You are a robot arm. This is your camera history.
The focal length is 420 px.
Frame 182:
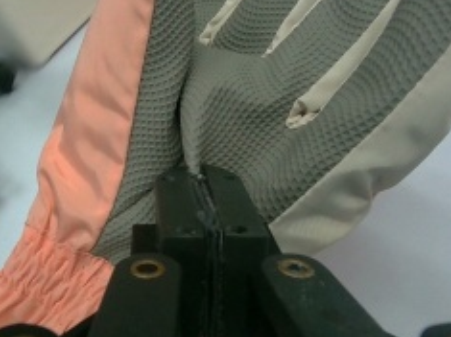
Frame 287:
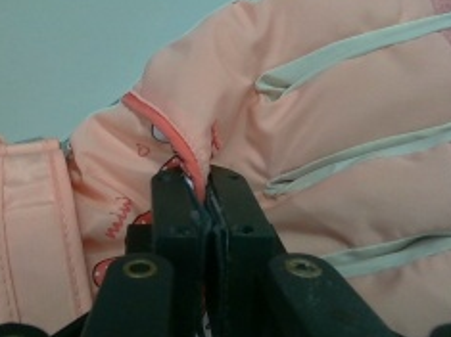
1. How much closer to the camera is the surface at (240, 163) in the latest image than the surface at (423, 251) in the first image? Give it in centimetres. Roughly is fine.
5 centimetres.
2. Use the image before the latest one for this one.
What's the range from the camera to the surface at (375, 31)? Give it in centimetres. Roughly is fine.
10 centimetres.
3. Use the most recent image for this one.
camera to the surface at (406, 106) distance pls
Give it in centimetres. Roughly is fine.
12 centimetres.
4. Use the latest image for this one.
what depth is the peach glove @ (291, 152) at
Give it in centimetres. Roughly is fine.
12 centimetres.
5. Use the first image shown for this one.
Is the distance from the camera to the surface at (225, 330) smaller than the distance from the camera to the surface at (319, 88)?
Yes.
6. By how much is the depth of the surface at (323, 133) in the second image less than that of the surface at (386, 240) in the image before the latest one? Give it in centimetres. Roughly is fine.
6 centimetres.
